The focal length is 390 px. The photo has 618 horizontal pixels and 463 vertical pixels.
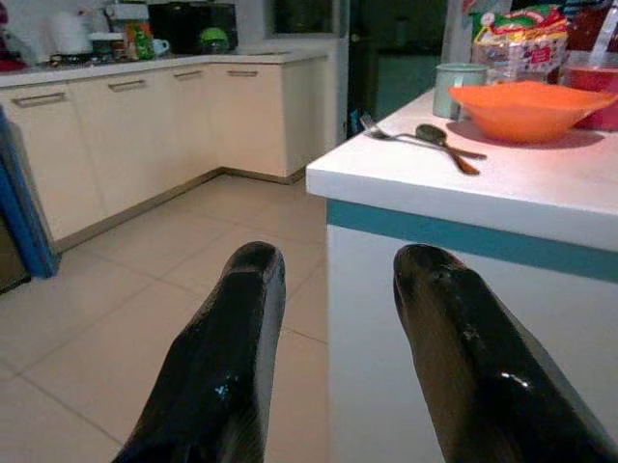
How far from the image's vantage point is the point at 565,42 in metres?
0.635

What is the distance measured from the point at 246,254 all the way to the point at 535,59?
0.746 m

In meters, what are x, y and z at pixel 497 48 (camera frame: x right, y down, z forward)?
(0.325, -0.310, 0.670)

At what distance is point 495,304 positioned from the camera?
70mm

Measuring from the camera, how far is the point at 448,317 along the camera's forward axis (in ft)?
0.225

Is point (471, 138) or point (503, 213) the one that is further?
point (471, 138)

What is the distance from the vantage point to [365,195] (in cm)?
42.3

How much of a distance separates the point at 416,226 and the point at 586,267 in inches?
6.28

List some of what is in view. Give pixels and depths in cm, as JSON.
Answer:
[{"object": "fork", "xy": [382, 135], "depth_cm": 55.0}, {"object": "spoon", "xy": [444, 144], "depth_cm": 49.7}]

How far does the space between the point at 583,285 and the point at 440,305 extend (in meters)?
0.381

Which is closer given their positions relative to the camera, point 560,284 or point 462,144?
point 560,284

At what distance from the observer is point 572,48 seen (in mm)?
636

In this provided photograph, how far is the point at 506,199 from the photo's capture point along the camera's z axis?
0.356 m

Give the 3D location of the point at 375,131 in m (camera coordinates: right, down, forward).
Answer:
(0.095, -0.139, 0.562)

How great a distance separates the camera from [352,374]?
1.937 feet

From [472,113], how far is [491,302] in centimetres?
51.1

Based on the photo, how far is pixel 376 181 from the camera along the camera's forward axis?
0.413 metres

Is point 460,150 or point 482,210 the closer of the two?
point 482,210
